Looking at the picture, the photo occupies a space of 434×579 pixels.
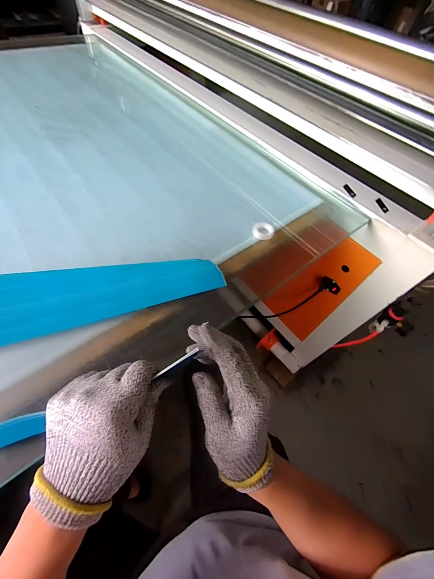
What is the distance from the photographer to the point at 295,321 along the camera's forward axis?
0.956 metres

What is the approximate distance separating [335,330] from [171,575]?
2.282ft

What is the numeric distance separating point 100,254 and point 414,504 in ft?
4.482

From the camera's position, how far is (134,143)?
61.8cm

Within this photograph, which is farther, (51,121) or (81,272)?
(51,121)

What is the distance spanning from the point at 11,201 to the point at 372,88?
2.342 ft

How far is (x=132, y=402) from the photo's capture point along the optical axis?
0.197 m

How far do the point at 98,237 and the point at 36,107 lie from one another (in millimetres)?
523

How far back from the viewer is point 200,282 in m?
0.393

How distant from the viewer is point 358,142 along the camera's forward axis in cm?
53.4

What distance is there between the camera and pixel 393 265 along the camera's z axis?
54.6cm

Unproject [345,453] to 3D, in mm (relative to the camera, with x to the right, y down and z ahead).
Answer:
(517, 657, 988)

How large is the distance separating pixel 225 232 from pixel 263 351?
0.823 meters

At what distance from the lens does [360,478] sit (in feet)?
3.108

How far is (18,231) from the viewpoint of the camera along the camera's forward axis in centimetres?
42.9

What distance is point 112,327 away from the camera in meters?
0.345

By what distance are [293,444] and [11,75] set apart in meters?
1.641

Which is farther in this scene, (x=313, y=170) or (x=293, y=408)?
(x=293, y=408)

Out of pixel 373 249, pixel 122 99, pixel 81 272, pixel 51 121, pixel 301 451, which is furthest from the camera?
pixel 301 451

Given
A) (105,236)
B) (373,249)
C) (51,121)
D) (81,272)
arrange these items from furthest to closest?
(51,121), (373,249), (105,236), (81,272)

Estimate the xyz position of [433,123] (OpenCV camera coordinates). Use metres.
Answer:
(0.353, -0.271, 0.401)

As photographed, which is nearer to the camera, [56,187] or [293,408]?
[56,187]

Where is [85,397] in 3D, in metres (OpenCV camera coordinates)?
(-0.104, 0.085, 0.193)
